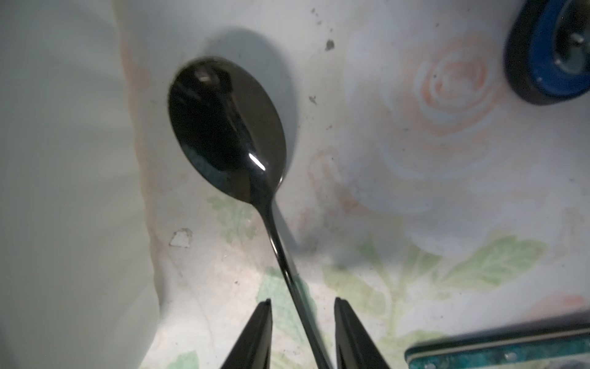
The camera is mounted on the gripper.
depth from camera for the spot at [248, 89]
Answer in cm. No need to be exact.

about 8 cm

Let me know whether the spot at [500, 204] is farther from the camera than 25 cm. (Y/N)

N

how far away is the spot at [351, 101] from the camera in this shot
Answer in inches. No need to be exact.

about 3 in

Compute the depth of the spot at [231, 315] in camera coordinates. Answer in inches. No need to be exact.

about 5 in

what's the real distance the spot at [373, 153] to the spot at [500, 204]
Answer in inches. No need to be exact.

about 3 in

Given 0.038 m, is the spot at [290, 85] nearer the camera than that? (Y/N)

N

